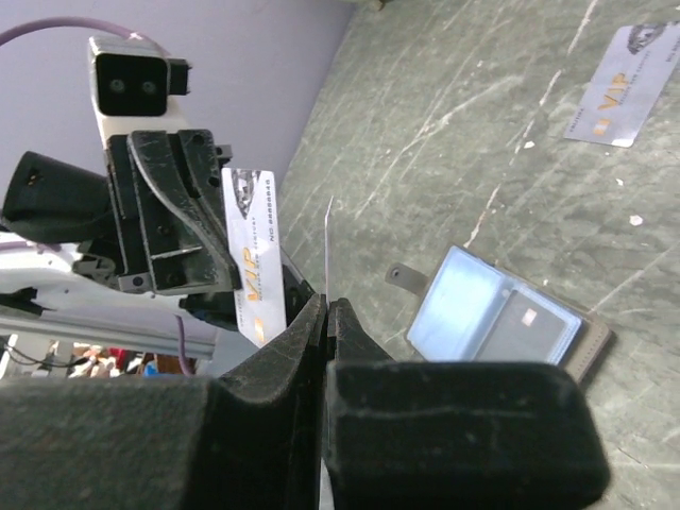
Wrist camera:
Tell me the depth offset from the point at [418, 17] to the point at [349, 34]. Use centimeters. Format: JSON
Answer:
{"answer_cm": 18.4}
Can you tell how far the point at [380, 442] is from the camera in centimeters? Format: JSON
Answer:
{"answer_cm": 3.0}
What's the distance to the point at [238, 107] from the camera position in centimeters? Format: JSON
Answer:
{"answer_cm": 74.3}
